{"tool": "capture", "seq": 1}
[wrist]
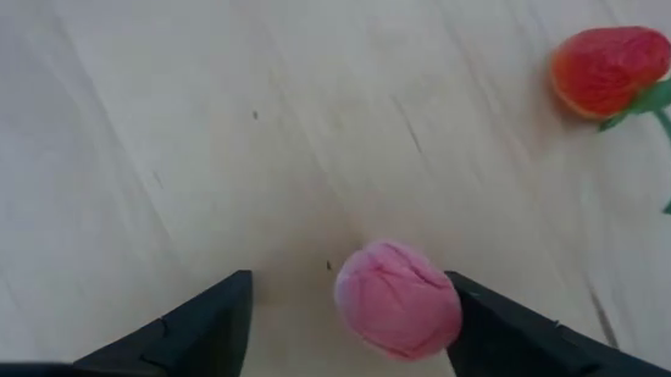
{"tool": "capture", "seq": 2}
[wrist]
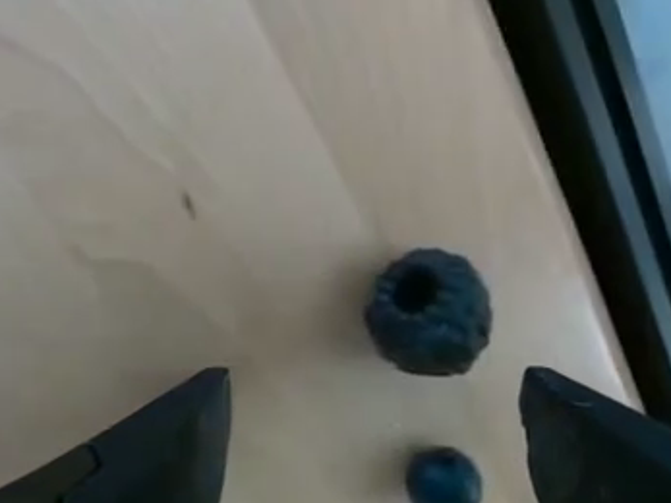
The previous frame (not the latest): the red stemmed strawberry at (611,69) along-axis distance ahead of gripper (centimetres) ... 1.5
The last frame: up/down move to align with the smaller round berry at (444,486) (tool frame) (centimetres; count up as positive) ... -2.5
